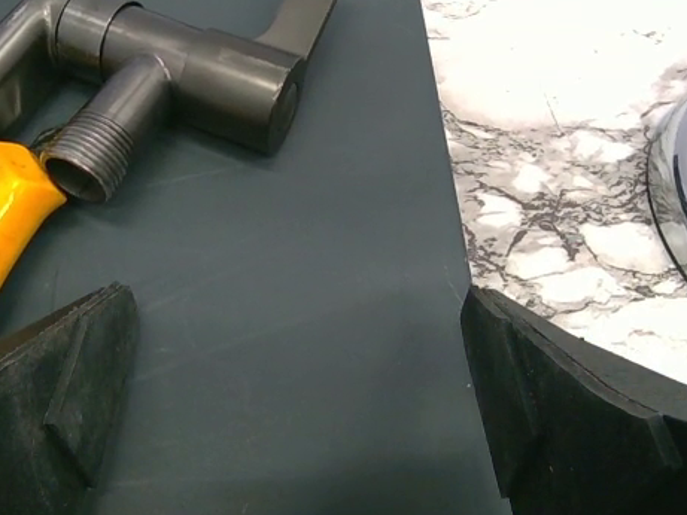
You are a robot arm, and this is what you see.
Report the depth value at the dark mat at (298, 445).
15.0 centimetres
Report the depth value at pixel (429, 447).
15.5 centimetres
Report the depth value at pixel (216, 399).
15.1 centimetres
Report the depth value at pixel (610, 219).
24.7 centimetres
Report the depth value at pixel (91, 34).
16.3 centimetres
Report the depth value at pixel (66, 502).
11.4 centimetres
